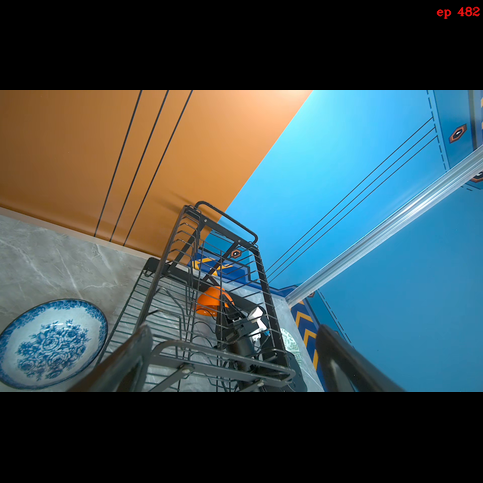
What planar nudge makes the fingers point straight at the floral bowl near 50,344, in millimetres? 301 to the left, then 181 down
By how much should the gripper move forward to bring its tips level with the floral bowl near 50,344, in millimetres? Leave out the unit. 117
